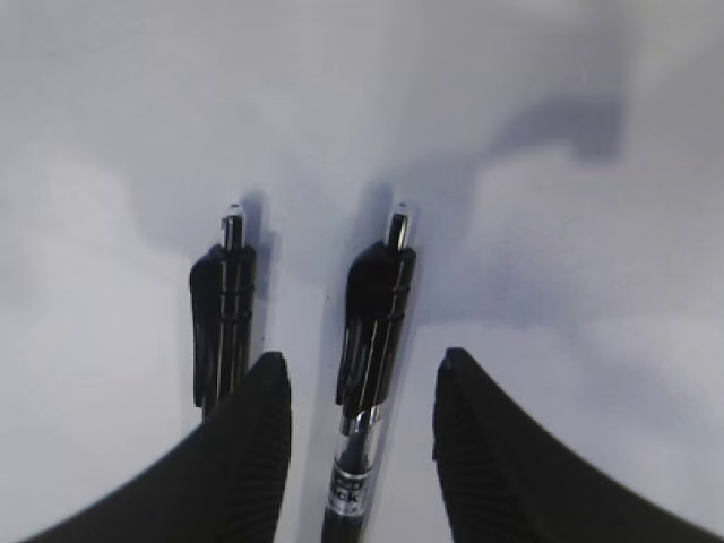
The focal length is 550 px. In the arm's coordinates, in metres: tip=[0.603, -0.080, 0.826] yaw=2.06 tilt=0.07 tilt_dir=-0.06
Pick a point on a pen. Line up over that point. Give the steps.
Pen: pixel (380, 274)
Spot straight below the gripper: (360, 314)
Error right in the image ~ 0.005 m
Error up in the image ~ 0.011 m
Image right, in the arm's axes = (cos(yaw), sin(yaw)) = (cos(2.06), sin(2.06)) = (-0.470, 0.883)
Image up, in the arm's axes = (-sin(yaw), cos(yaw)) = (-0.883, -0.470)
Move = error right * image right + error up * image up = 0.005 * (-0.470, 0.883) + 0.011 * (-0.883, -0.470) = (-0.012, -0.001) m
Goal = tip + move = (0.603, -0.080) + (-0.012, -0.001) = (0.591, -0.081) m
Distance to move = sqrt((-0.012)**2 + (-0.001)**2) = 0.012 m
Lined up to begin with (within 0.02 m)? 0.012 < 0.02, so yes
